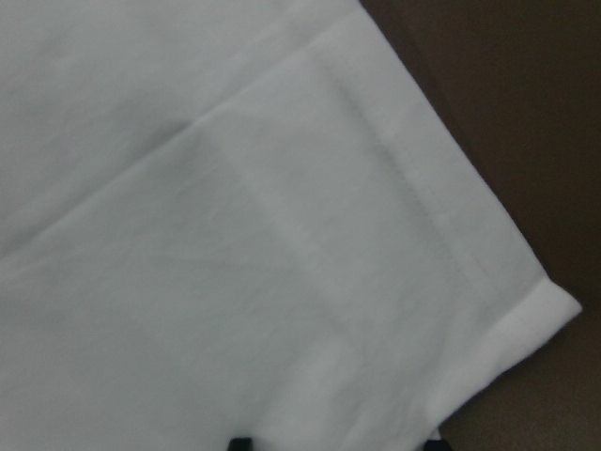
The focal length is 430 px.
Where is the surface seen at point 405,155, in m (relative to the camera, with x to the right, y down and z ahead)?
(0.035, -0.023, 0.145)

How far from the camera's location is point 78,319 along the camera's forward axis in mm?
139

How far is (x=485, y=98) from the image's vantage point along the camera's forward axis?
0.489ft

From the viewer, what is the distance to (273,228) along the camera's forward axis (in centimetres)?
14.3

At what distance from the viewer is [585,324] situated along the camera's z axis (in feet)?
0.50

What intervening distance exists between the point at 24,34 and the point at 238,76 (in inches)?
2.64

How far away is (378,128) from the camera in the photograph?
14.5 centimetres

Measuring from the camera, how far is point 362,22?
0.473 feet

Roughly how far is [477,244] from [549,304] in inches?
1.27

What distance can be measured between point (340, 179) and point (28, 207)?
99mm

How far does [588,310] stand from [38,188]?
0.617 feet

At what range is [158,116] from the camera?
140 mm

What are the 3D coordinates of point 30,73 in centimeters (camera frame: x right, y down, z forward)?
(-8.5, -4.7, 13.5)

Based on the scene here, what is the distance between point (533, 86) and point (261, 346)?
0.423ft

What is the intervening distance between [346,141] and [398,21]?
4.5cm

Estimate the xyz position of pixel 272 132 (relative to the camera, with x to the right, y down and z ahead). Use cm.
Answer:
(-1.0, -3.0, 14.3)

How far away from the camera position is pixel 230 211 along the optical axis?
0.14 meters

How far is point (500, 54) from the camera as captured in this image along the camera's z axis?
0.491 ft
